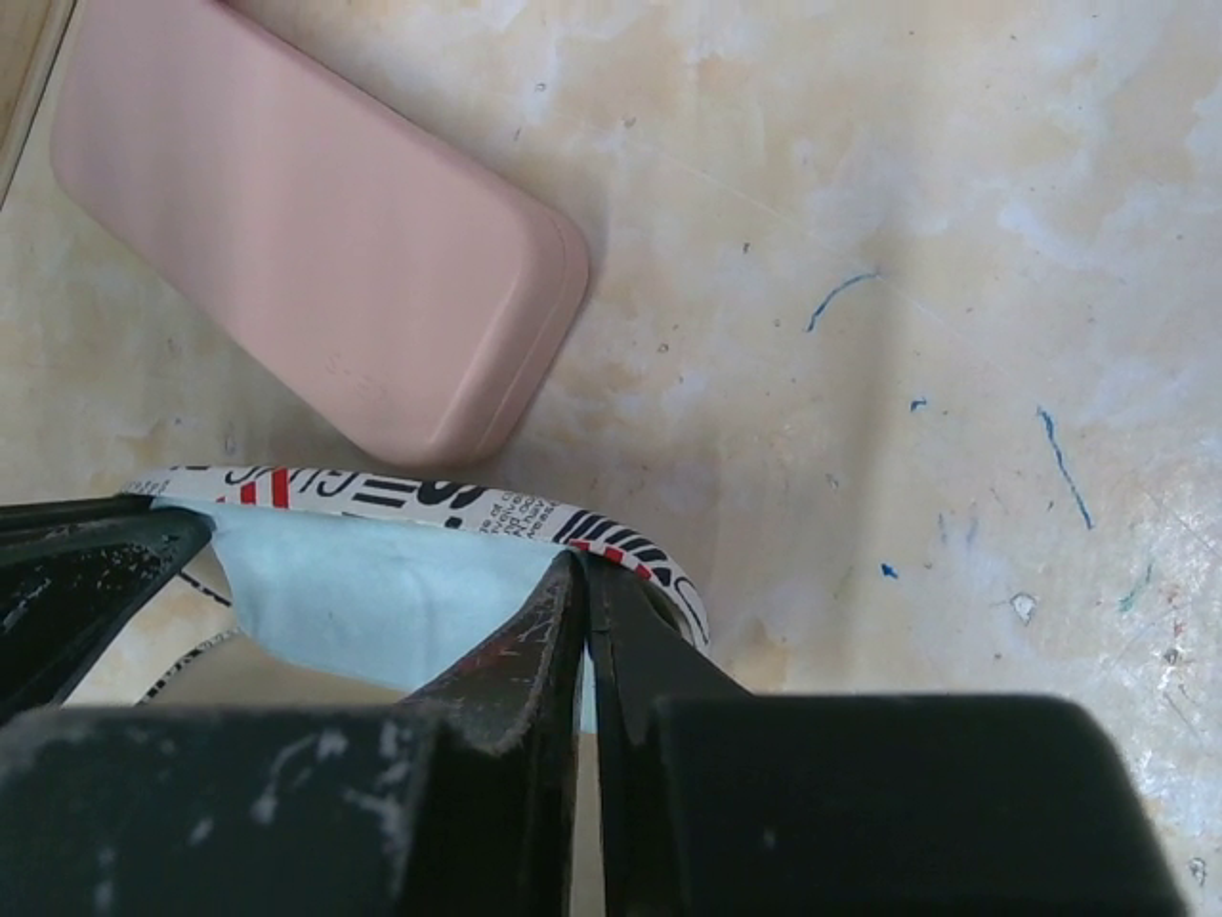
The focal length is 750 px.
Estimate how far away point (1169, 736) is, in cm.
13.9
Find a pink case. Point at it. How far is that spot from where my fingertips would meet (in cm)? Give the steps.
Where the fingertips would meet: at (592, 566), depth ≈ 14.9 cm
Pink case: at (388, 276), depth ≈ 16.7 cm
Ahead = object depth - fingertip depth = 16.7 - 14.9 = 1.8 cm
Right of the fingertips ≈ -4.6 cm
Down from the fingertips ≈ -6.2 cm
Distance = √(ahead² + right² + down²) = √(1.8² + (-4.6)² + (-6.2)²) = 7.9 cm
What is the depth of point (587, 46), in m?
0.175
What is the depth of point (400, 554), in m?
0.176
